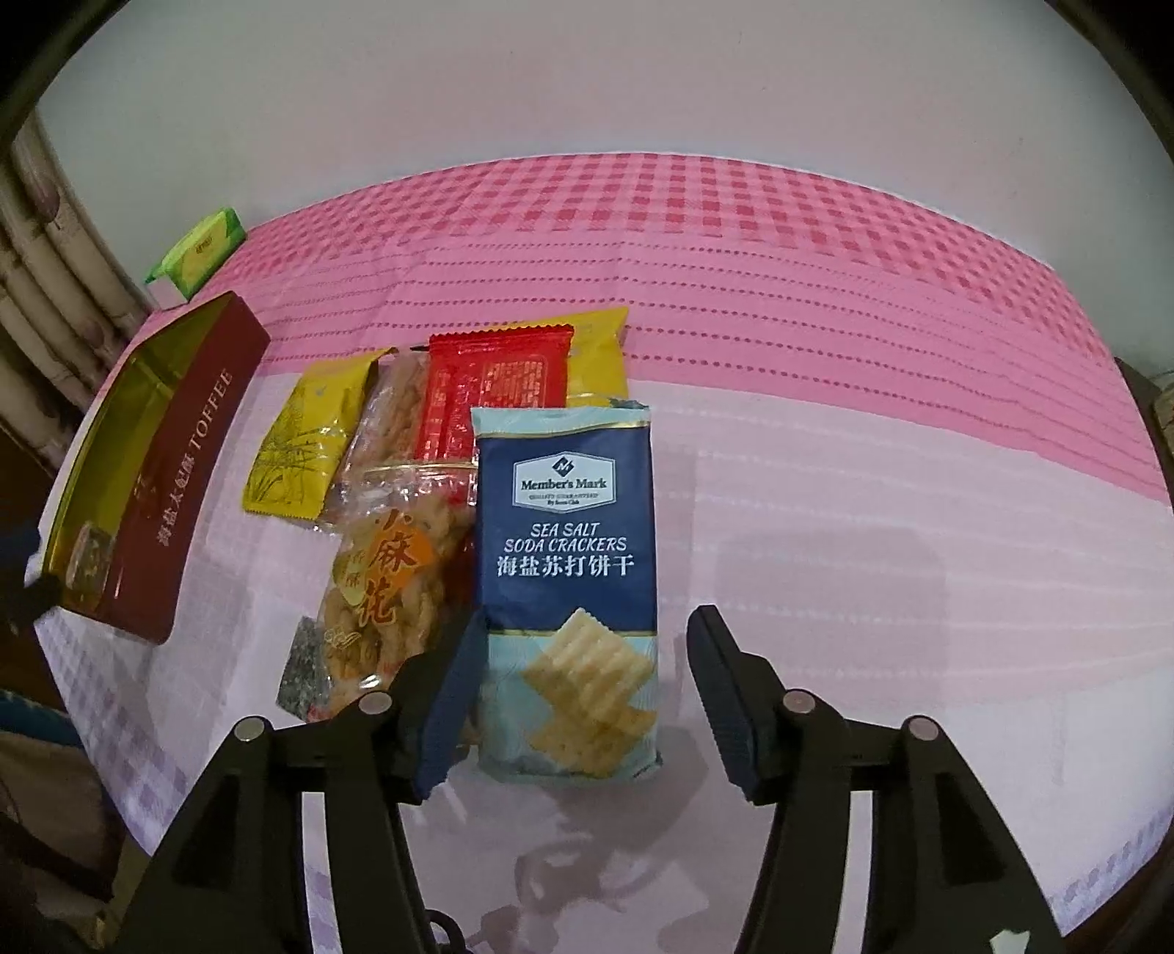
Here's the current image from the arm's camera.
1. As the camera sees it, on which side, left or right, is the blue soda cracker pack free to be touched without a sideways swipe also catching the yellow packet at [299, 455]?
right
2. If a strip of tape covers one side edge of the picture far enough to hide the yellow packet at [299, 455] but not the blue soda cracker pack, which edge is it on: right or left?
left
